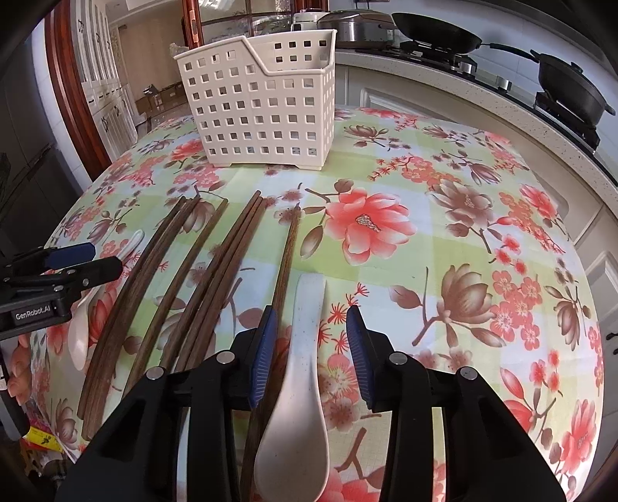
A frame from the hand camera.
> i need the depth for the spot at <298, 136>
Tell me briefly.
Around 8.3 in.
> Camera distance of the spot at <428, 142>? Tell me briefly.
It's 11.3 in away.
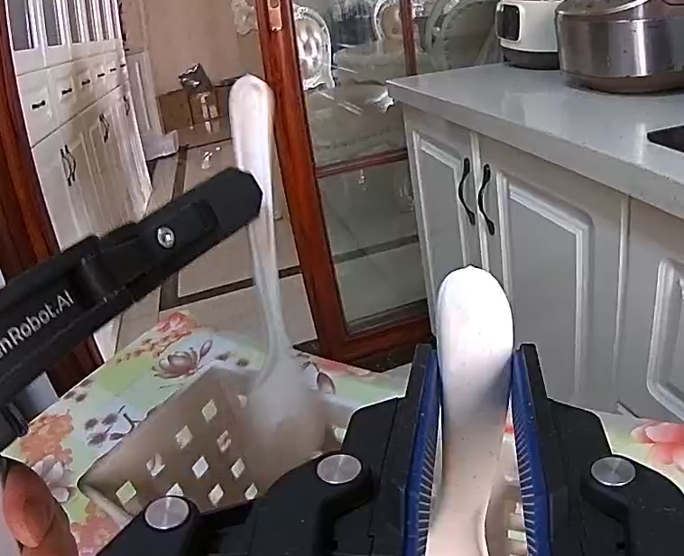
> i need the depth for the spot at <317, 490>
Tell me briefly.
Around 3.1 in.
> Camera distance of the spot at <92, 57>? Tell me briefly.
It's 91.3 in away.
